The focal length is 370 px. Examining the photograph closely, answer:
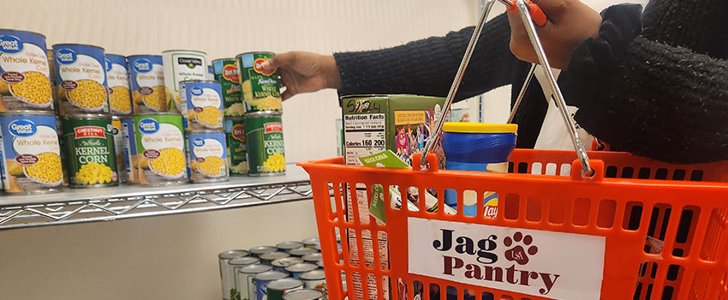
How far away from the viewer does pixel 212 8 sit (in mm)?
1057

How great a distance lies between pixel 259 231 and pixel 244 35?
60cm

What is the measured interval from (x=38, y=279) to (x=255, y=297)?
21.9 inches

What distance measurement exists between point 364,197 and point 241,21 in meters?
0.89

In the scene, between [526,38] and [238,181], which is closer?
[526,38]

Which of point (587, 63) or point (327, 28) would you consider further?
point (327, 28)

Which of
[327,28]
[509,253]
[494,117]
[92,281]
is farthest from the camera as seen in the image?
[494,117]

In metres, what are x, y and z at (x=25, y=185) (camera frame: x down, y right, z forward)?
(0.06, -0.58, 0.64)

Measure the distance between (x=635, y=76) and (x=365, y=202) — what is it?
0.28m

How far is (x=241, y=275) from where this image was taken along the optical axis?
0.86m

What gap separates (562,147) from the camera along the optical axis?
0.77 m

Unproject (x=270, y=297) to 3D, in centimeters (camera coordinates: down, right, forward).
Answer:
(31, -19, 77)

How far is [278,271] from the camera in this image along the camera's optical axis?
0.87m

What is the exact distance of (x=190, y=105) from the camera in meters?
0.75

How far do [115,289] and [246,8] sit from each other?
2.84ft

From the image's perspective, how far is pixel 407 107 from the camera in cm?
41

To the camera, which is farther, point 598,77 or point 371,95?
point 371,95

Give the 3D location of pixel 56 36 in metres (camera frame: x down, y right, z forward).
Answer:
(-0.27, -0.73, 0.88)

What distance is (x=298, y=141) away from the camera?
1213 mm

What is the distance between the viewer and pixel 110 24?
0.94m

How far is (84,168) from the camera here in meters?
0.71

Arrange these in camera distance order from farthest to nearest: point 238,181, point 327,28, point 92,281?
1. point 327,28
2. point 92,281
3. point 238,181

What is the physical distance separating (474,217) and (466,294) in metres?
0.12
